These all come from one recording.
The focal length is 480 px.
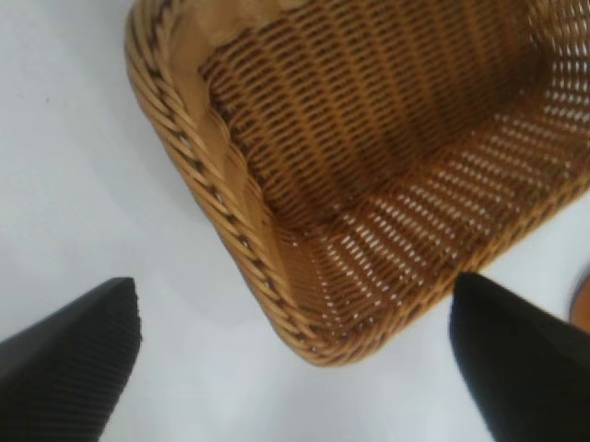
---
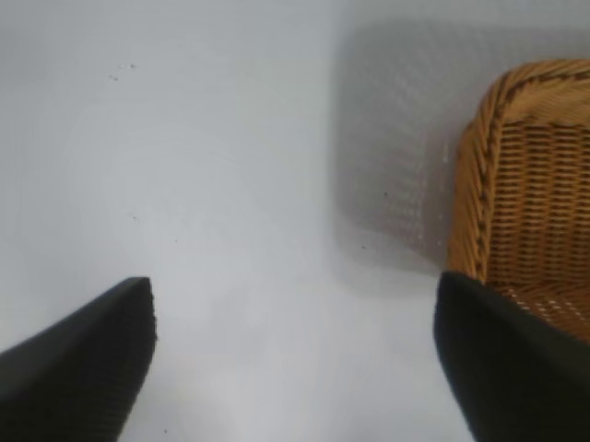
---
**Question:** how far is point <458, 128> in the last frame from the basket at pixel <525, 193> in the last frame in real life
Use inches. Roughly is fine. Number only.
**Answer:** 2

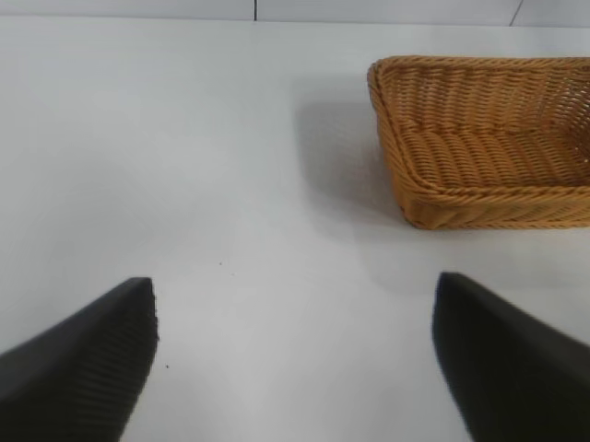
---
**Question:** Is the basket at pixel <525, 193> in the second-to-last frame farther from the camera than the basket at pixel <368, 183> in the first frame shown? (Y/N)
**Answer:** Y

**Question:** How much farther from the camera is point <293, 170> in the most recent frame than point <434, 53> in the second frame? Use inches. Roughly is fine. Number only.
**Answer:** 7

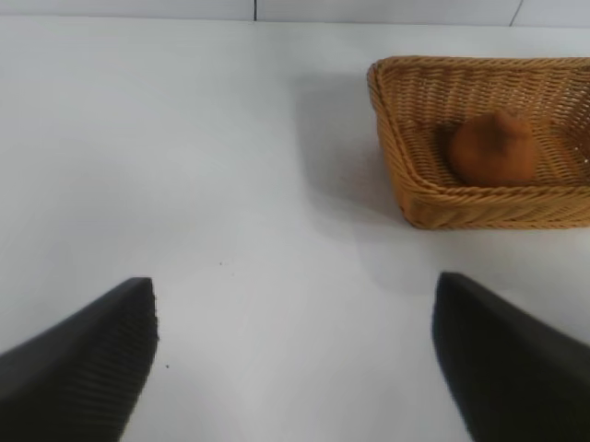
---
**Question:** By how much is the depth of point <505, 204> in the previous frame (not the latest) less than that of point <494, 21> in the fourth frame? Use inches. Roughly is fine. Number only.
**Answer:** 13

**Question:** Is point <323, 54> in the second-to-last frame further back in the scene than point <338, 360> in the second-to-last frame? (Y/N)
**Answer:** Y

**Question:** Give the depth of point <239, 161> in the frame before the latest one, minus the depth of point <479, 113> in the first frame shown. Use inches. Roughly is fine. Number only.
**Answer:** 9

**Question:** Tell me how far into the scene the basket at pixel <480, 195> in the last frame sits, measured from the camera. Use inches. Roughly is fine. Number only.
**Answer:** 14

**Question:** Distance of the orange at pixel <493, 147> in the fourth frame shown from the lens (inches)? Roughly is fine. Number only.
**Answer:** 18

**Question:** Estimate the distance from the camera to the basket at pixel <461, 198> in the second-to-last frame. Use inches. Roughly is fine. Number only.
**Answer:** 14

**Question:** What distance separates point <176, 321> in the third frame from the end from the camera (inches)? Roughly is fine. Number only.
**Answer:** 12

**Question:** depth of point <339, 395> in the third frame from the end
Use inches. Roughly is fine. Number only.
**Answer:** 13

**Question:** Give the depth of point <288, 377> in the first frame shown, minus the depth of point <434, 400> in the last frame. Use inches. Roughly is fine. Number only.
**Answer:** -3

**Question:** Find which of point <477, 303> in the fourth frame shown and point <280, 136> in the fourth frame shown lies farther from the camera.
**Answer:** point <280, 136> in the fourth frame shown

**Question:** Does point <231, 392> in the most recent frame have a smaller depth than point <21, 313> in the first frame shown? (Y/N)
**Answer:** N

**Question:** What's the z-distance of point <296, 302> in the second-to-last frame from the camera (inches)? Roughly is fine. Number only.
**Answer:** 15

